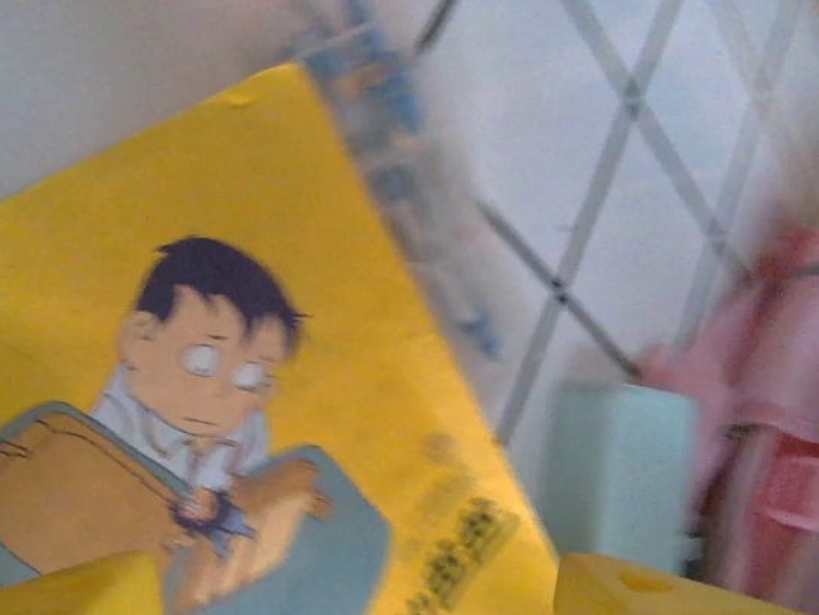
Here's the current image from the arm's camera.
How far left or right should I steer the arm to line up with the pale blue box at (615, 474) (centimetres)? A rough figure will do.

Right by 10 centimetres.

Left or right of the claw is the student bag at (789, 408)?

Right.

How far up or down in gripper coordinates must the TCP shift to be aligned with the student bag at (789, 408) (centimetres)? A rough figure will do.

Down by 7 centimetres.

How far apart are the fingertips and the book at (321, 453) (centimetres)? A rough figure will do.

Approximately 6 centimetres.

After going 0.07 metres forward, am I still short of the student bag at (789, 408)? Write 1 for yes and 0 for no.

1

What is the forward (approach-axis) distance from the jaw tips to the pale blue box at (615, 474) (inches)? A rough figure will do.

Approximately 4 inches.

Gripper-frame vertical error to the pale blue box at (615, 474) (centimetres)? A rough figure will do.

Down by 6 centimetres.

